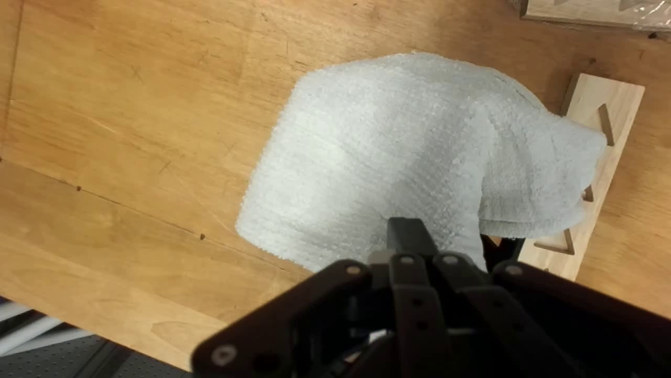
Can you tell how far the spot at pixel (20, 108) is from the camera?
Answer: 375 mm.
The spot at pixel (351, 265) further away than the spot at pixel (388, 236)?
Answer: No.
Give me the direct distance from the spot at pixel (575, 239) to the spot at pixel (388, 236).
Answer: 254 mm.
How far away does the spot at pixel (26, 263) sit from the point where this was shot?
Answer: 405 mm.
Depth estimate for the spot at pixel (199, 331), please.
Answer: 399 mm.
Let me know the depth of the spot at pixel (575, 239).
Answer: 333 mm.
how far away is the spot at pixel (199, 331) from the spot at pixel (648, 302)
Answer: 431 mm.
